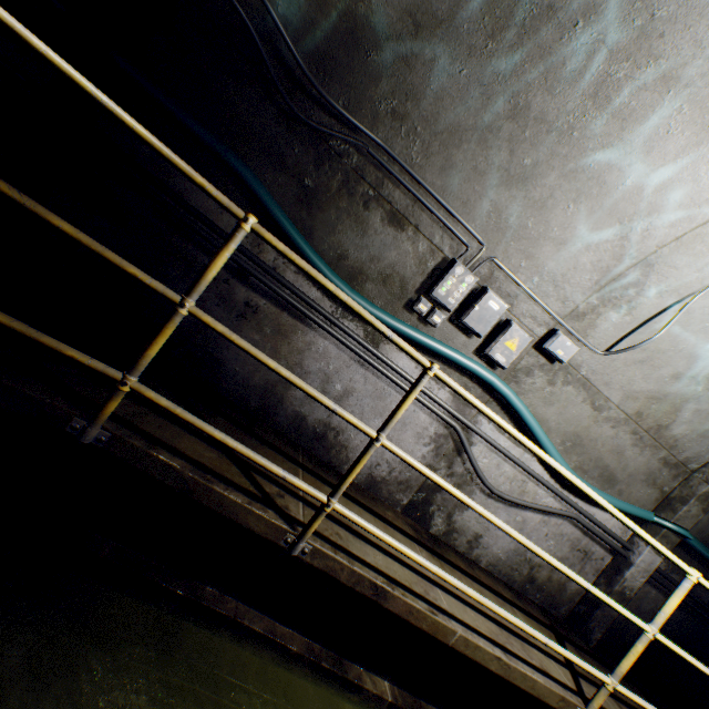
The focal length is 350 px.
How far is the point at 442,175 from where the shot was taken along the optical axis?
298 centimetres

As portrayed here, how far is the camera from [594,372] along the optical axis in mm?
3623

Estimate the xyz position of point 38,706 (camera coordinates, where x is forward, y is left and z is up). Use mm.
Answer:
(1513, 1350, -1501)

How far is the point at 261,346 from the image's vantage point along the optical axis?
3.18 meters

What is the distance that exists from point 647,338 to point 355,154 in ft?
10.6

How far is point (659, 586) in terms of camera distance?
4277 millimetres

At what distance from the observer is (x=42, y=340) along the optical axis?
60.2 inches

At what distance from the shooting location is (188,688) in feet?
6.38

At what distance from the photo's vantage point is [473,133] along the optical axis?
110 inches

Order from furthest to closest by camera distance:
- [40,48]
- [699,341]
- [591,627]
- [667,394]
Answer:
[591,627], [667,394], [699,341], [40,48]

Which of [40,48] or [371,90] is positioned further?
[371,90]

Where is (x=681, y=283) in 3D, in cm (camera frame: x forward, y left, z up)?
(306, -282, 62)

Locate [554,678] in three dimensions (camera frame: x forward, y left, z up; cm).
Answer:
(261, -147, -239)

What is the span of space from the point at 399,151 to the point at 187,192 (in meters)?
1.72

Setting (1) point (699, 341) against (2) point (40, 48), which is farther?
(1) point (699, 341)

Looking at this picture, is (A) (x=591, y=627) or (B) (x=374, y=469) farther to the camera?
(A) (x=591, y=627)

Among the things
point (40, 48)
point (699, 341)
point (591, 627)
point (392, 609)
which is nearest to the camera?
point (40, 48)

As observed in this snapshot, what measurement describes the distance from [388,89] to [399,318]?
182cm

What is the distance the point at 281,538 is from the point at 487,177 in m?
3.09

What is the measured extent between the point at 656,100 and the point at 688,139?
1.18 feet

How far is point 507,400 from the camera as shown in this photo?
3.50 m

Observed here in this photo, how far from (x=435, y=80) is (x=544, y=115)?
85 cm

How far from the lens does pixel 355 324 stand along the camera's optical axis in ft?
10.8
